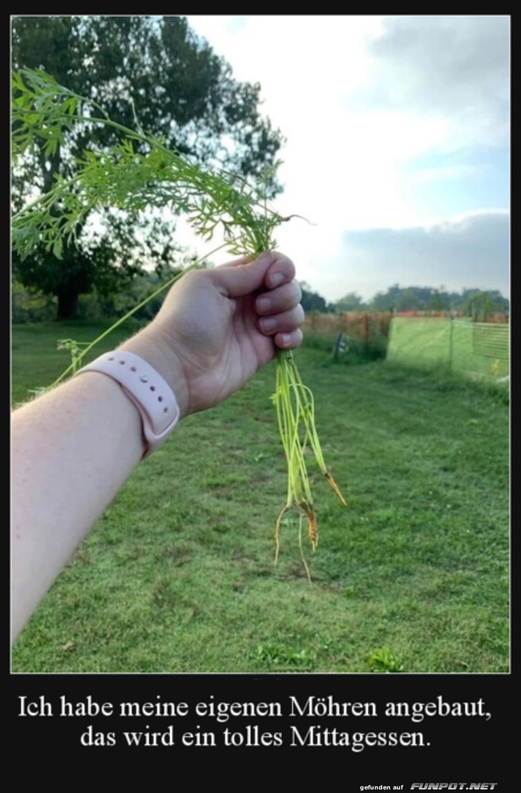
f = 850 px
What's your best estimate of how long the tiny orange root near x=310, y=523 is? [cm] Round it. approximately 4 cm
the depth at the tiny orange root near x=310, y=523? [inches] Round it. approximately 24 in
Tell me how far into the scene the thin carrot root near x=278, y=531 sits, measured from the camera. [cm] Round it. approximately 61 cm
